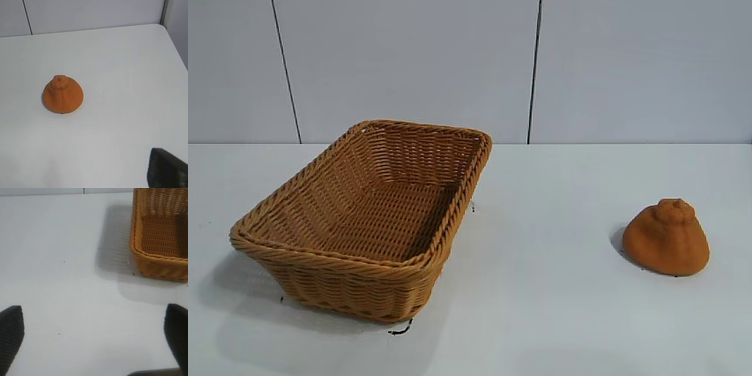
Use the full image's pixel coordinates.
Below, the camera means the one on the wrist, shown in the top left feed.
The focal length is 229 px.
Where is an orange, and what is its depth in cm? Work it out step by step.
Pixel: (62, 94)
Edges: (44, 88), (82, 103)
Apparent span = √((82 − 44)² + (103 − 88)²) = 41 px
True span ≈ 9.4 cm
Distance from the camera = focal length × true span / apparent span = 229 × 9.4 / 41 = 52.5 cm
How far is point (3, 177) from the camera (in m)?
0.42
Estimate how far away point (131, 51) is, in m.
0.66
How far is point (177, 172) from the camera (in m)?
0.10
